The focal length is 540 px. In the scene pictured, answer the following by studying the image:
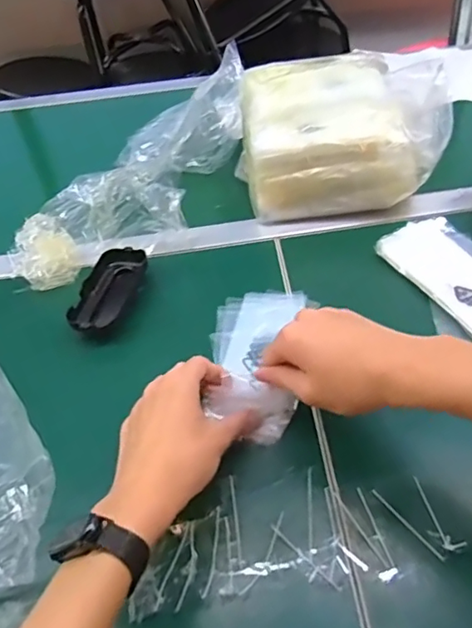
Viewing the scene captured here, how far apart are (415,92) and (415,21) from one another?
1.500 metres

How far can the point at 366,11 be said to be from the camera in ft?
6.061

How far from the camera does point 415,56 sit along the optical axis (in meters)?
0.906

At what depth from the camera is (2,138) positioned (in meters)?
2.400

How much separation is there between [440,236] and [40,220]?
437 millimetres

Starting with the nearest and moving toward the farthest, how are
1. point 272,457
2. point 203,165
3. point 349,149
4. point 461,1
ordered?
point 272,457 < point 349,149 < point 203,165 < point 461,1

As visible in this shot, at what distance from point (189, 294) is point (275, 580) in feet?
1.028

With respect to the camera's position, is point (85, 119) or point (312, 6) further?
point (85, 119)

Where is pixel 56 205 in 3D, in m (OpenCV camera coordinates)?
(-0.211, -0.131, 0.646)

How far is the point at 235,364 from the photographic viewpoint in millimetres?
510

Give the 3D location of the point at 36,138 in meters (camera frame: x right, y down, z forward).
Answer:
(-0.722, -0.642, 1.955)

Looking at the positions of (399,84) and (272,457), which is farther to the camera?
(399,84)

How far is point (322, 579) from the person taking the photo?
0.386 meters

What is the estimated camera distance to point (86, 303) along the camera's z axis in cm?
57.7

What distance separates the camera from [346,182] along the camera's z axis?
593 mm

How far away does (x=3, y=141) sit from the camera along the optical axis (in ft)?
7.898

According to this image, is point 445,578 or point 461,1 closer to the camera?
point 445,578

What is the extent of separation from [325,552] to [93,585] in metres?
0.162

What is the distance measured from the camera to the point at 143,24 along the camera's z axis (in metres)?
1.549

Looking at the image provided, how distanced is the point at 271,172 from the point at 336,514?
35.6 cm

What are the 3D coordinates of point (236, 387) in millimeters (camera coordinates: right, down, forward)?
(1, 62, 478)

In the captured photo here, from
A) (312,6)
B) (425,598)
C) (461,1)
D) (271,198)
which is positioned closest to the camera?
(425,598)

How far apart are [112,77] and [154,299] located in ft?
4.106
